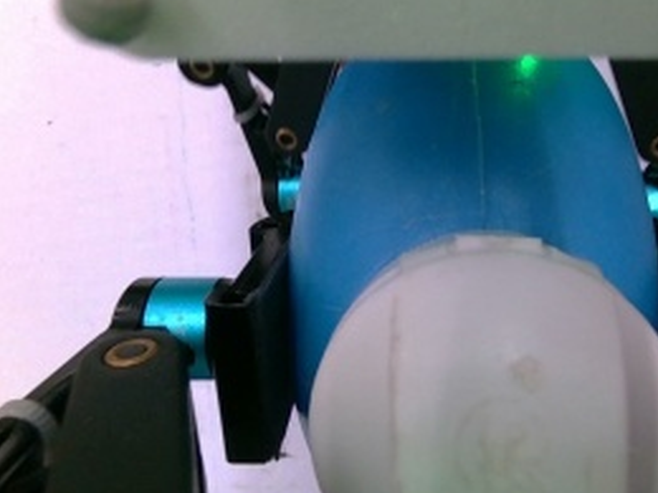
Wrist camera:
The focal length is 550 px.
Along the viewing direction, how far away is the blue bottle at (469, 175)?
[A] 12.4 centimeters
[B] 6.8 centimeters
[B]
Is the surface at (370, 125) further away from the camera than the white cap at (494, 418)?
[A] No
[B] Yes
[B]
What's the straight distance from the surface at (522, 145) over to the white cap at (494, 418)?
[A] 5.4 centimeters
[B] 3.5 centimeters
[B]
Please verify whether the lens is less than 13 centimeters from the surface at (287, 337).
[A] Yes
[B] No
[A]
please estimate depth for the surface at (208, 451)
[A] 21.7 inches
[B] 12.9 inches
[B]
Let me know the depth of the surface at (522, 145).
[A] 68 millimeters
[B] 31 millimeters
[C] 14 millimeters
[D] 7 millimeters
[A]
